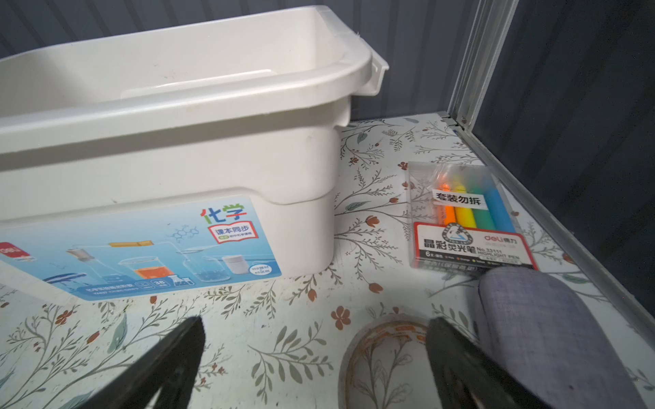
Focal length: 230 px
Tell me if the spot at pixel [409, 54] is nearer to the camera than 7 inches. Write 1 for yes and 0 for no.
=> 0
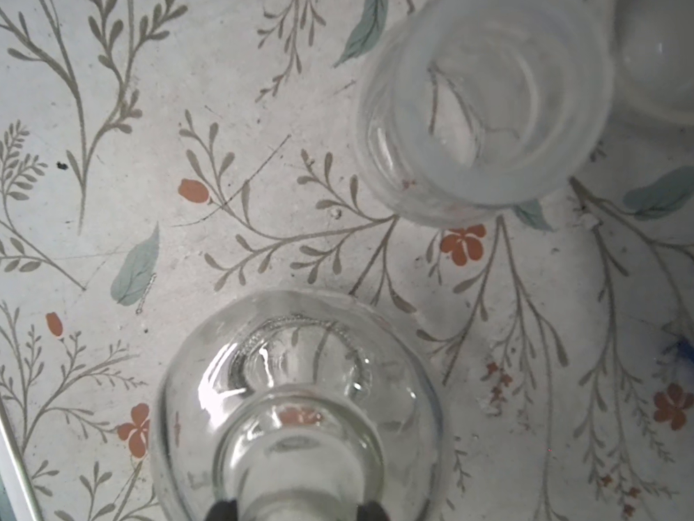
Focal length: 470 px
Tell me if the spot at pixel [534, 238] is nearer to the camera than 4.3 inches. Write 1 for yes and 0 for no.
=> 0
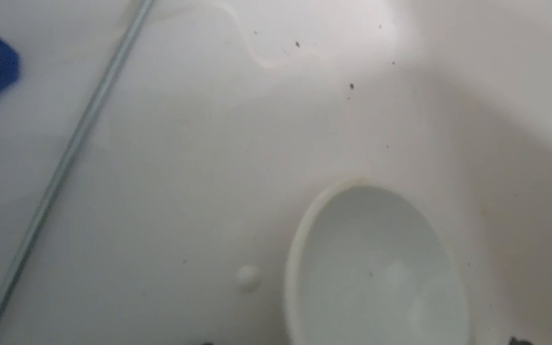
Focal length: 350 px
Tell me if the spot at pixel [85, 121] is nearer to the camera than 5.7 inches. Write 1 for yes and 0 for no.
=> 1
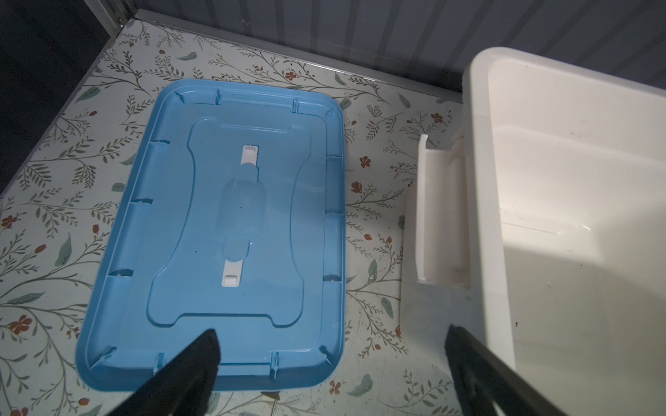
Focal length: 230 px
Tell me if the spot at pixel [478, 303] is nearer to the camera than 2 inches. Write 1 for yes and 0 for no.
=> 0
